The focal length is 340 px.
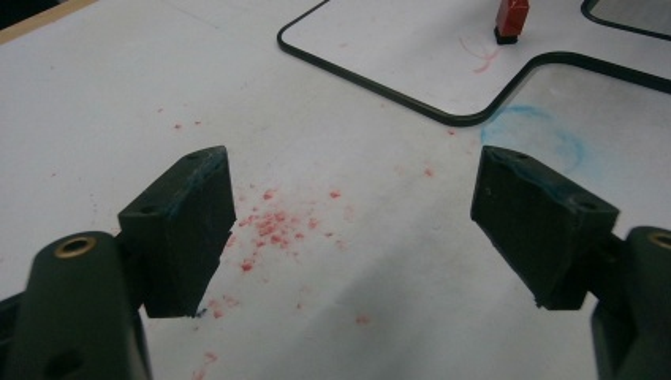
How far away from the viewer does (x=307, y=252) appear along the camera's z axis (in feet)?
0.471

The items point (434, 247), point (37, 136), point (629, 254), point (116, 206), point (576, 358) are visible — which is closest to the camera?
point (629, 254)

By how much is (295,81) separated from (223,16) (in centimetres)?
11.7

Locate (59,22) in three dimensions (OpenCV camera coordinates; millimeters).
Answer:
(-248, -151, 307)

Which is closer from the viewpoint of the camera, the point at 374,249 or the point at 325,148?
the point at 374,249

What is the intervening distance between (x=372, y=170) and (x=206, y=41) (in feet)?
0.586

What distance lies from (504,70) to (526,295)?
0.128 meters

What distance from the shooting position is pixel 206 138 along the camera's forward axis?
0.193m

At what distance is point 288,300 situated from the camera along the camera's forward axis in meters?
0.132

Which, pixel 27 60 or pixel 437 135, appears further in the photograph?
pixel 27 60

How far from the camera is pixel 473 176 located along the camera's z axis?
0.157 meters

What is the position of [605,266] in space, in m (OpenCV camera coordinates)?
(0.053, 0.015, 0.066)

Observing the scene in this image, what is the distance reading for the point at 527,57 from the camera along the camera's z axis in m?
0.195

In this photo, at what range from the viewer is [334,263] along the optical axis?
13.9 cm

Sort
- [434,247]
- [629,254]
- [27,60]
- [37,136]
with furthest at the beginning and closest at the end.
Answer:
[27,60]
[37,136]
[434,247]
[629,254]

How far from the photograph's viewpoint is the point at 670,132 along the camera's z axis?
0.158 meters

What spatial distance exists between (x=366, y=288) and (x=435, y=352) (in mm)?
32

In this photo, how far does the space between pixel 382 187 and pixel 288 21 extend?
17.2 centimetres

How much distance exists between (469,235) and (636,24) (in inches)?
7.27

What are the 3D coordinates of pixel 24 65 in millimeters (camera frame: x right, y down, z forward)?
(-244, -98, 269)

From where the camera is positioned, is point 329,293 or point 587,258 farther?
point 329,293

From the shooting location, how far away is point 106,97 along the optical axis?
0.752ft

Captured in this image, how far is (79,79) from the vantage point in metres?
0.247
